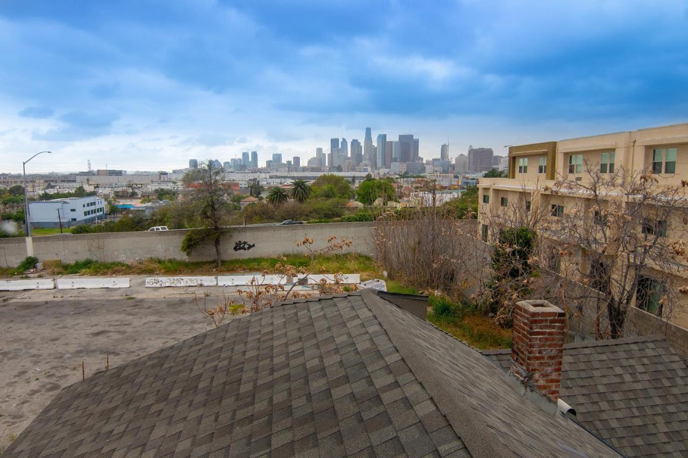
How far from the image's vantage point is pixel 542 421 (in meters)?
5.18

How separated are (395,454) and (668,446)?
6482mm

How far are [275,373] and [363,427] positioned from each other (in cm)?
200

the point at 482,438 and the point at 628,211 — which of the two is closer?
the point at 482,438

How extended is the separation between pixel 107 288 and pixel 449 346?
28.1 m

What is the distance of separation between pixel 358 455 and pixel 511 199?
33.1 metres

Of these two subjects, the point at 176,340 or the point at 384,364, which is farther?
the point at 176,340

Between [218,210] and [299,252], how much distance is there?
7.08 m

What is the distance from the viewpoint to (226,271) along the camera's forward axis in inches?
1291

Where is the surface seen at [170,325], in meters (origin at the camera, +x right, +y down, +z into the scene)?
(-8.62, 4.78, 21.67)

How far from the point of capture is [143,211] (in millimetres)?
71750

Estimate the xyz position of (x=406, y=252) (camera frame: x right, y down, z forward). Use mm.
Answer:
(3586, 1323, 24969)

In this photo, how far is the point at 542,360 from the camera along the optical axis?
6391 millimetres

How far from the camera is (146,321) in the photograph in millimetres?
22234

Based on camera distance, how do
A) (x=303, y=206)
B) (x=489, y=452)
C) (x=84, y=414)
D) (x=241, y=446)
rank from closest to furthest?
1. (x=489, y=452)
2. (x=241, y=446)
3. (x=84, y=414)
4. (x=303, y=206)

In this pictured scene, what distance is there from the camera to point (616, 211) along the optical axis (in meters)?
13.4

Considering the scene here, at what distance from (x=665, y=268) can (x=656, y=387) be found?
28.7 feet

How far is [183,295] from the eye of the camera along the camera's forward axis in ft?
89.2

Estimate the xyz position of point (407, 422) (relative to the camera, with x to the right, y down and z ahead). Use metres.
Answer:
(0.49, 1.51, 3.39)

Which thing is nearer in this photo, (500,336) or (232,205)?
(500,336)

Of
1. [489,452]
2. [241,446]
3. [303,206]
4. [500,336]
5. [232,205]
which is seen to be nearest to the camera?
[489,452]

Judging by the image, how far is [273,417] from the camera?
4.30m

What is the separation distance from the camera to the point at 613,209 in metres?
14.1
